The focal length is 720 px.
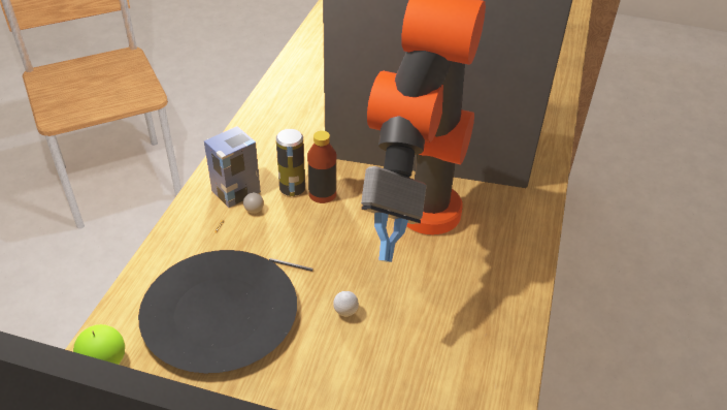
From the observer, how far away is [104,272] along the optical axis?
252.7 cm

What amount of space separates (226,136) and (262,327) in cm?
38.9

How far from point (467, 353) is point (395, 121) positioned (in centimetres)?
39.4

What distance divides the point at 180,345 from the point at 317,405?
9.70 inches

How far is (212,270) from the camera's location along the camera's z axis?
1.278m

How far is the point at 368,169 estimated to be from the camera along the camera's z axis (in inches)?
43.11

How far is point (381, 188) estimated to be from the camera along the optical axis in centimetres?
108.8

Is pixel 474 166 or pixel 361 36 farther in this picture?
pixel 474 166

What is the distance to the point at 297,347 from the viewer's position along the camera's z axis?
117.1 cm

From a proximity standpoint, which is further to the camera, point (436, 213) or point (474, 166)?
point (474, 166)

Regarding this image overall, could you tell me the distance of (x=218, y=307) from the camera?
1.223 m

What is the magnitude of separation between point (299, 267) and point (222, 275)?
13.8 centimetres

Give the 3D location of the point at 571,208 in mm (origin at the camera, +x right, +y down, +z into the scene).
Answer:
(818, 12, 2834)

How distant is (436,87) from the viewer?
1102 mm

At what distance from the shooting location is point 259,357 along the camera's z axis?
1.134 metres

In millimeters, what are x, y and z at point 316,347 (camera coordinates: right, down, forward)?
(-78, 233, 1172)
